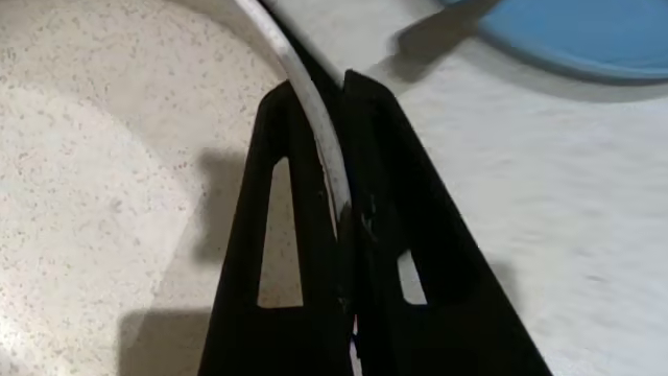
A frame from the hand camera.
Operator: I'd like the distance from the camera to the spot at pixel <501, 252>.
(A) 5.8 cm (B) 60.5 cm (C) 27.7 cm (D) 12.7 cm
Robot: C
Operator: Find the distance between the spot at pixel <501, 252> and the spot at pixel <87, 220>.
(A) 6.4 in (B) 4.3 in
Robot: A
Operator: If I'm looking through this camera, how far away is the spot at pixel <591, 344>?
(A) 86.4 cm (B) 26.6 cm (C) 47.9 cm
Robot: B
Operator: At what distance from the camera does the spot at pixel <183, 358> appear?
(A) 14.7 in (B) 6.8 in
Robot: B
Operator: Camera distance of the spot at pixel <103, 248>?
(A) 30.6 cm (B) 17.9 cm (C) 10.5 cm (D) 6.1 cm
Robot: B
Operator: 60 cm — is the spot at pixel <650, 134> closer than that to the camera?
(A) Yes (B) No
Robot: A
